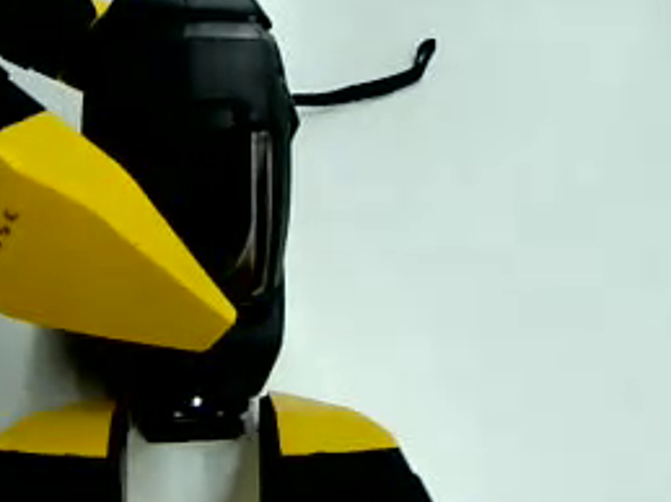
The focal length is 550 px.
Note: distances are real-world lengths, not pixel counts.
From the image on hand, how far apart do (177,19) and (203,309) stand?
0.208 feet

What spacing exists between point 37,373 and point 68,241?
82 mm

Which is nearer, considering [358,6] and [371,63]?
[371,63]

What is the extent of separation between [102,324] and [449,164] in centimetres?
17.7

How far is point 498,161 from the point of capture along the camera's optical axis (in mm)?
235

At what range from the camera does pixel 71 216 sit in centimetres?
6.7

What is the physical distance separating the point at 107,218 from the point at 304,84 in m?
0.201

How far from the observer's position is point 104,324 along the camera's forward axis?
79 mm

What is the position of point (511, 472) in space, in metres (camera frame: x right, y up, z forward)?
(0.050, -0.061, 0.136)

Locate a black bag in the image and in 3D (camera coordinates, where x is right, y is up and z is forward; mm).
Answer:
[193, 174], at (-25, 14, 95)

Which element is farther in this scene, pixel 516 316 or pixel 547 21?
pixel 547 21

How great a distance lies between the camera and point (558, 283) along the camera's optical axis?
18.8 cm

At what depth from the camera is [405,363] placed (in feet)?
0.512

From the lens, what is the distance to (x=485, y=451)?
0.458 feet

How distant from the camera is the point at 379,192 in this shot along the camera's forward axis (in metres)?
0.207

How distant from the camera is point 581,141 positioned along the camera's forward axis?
259 mm

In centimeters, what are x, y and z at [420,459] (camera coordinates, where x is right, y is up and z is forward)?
(2.4, -5.5, 13.6)

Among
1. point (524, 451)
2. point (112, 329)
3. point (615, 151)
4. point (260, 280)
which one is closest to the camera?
point (112, 329)
